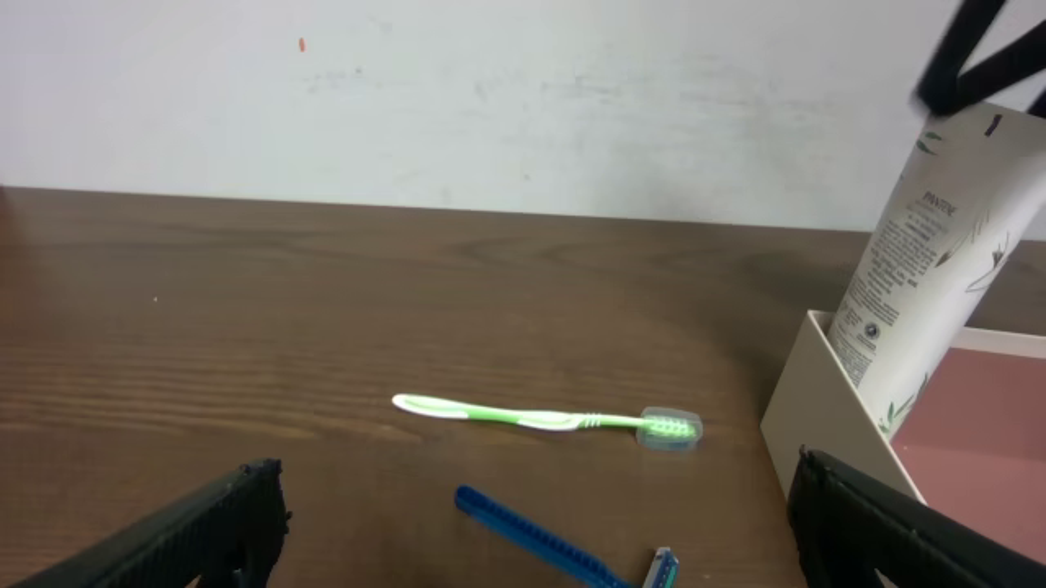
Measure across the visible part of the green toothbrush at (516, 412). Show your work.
Actual size ≈ 19.3 cm
Endpoints: (392, 398), (699, 433)
Apparent size = √((699 - 392)² + (433 - 398)²) = 309 px
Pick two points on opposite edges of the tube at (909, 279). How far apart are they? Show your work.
Actual size ≈ 12.7 cm
Endpoints: (848, 376), (1017, 112)
Apparent size = √((1017 - 848)² + (376 - 112)²) = 313 px
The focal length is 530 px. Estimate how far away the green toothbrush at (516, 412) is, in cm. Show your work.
Depth = focal length · actual size / apparent size = 530 · 19.3 / 309 = 33.1 cm
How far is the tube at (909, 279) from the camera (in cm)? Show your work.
Depth = focal length · actual size / apparent size = 530 · 12.7 / 313 = 21.5 cm
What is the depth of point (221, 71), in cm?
52.8
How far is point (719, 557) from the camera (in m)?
0.266
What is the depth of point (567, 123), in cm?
56.5
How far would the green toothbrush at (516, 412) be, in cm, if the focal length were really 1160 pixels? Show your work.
Depth = focal length · actual size / apparent size = 1160 · 19.3 / 309 = 72.5 cm
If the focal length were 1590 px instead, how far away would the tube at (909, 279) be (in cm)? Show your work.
Depth = focal length · actual size / apparent size = 1590 · 12.7 / 313 = 64.5 cm
